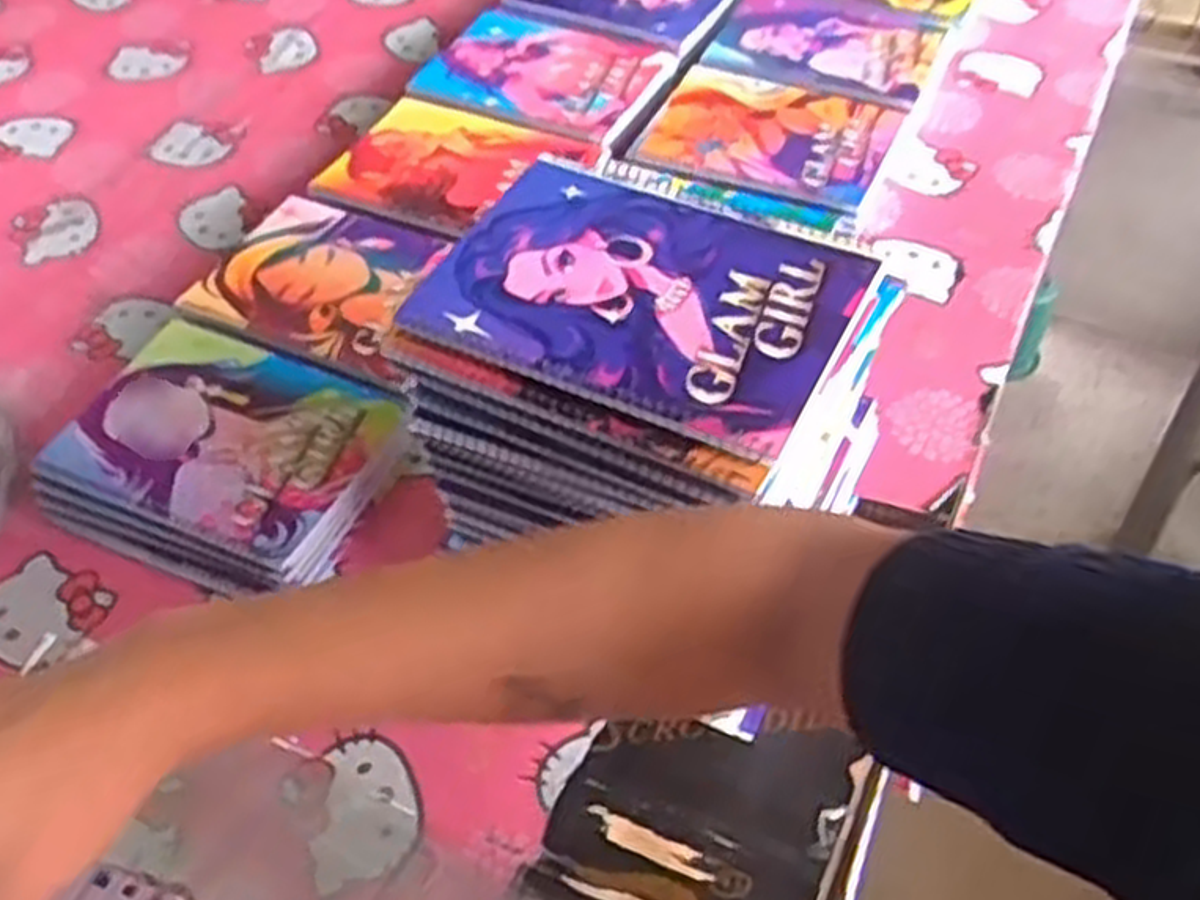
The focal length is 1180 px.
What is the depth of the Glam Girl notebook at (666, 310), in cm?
57.2
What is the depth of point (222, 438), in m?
0.751
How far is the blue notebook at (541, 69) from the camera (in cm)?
106.3
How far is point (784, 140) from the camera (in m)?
0.989
